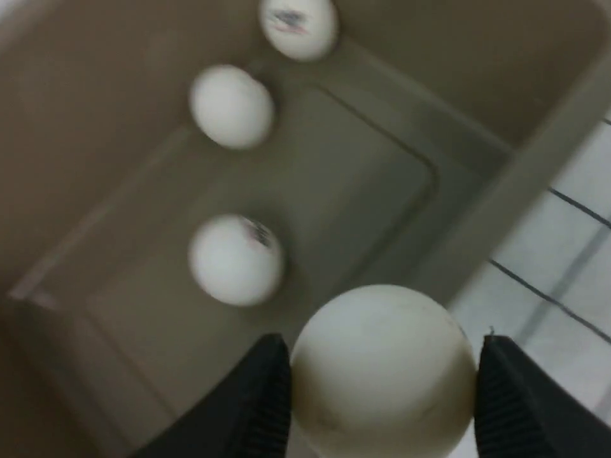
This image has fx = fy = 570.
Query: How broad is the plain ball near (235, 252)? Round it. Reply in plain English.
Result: The estimated width of the plain ball near (235, 252) is 0.04 m.
